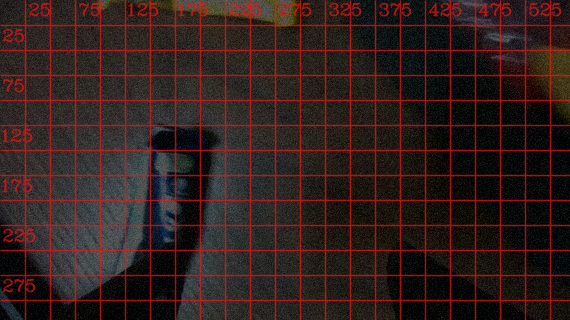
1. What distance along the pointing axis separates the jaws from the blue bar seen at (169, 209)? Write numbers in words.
seven centimetres
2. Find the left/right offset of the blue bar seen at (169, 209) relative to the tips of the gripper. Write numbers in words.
left seven centimetres
